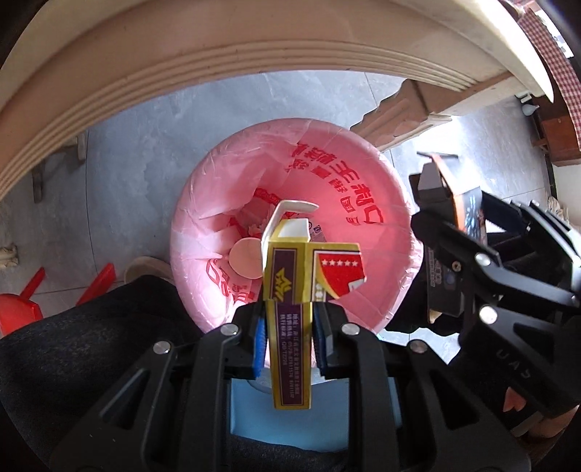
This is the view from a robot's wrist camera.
> Of the spot at 376,145 and the spot at 147,243, which is a longer way from the camera?
spot at 147,243
> From this vantage point, how far off is the spot at 133,90 in centimeters? Just the number.
8.6
> Along the viewing direction, how far away is the spot at 215,191 in centimeters? Just the number.
22.4
